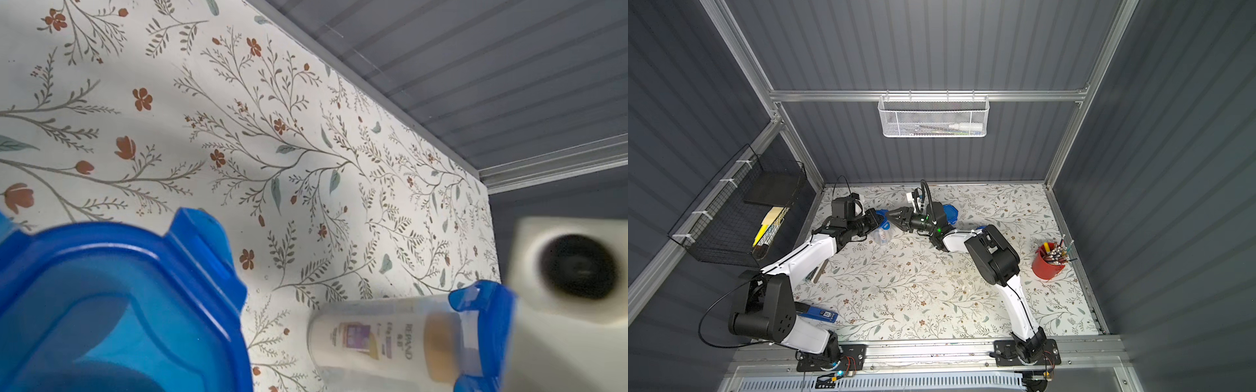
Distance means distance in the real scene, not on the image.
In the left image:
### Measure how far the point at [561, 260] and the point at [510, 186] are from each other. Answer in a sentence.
The estimated distance from the point at [510, 186] to the point at [561, 260] is 76.7 centimeters.

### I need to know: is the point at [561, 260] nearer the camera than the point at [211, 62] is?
yes

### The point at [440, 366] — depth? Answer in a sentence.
The point at [440, 366] sits 27.5 centimeters from the camera.

